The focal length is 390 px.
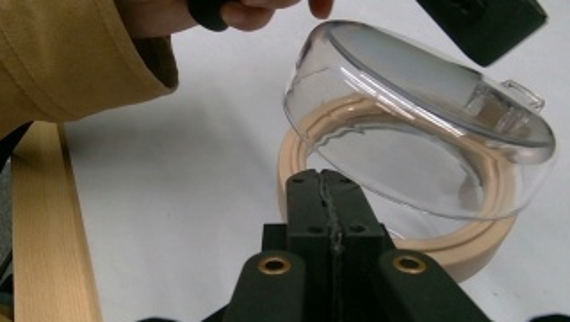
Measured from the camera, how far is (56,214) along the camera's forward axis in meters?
0.229

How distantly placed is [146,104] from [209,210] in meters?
0.116

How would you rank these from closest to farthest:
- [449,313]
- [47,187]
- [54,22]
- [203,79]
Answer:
1. [449,313]
2. [54,22]
3. [47,187]
4. [203,79]

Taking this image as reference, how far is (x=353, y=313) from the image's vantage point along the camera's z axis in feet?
0.240

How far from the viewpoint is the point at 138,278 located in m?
0.199

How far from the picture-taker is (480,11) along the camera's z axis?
135 millimetres

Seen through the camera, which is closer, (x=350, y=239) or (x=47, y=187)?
(x=350, y=239)

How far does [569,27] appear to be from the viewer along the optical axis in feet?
1.227

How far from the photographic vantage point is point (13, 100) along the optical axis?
8.10 inches

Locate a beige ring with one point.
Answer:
[444,249]

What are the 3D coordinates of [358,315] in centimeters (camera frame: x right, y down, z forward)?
(1.4, 3.0, 7.3)

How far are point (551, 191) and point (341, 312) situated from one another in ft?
0.742

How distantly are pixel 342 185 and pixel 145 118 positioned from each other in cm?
22.3

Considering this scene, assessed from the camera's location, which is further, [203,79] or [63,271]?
[203,79]

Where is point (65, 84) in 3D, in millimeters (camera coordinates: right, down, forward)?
(-114, -40, 201)

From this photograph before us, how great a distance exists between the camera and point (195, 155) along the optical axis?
0.851 feet

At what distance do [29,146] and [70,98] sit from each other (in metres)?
0.088

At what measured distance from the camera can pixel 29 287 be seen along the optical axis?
199mm
